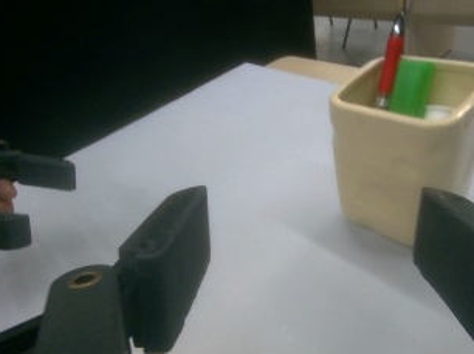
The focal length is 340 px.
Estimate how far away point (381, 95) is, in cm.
24.2
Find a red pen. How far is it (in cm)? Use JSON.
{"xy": [397, 40], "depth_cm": 23.6}
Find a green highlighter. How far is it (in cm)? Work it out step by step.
Position in the image: (415, 73)
Edge pixels: (396, 83), (429, 91)
Apparent size = sqrt((429 - 396)^2 + (91 - 83)^2) = 34 px
Real size ≈ 2.3 cm
Distance = focal length * real size / apparent size = 340 * 2.3 / 34 = 23.0 cm
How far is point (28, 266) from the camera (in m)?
0.31
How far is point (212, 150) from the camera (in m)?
0.41
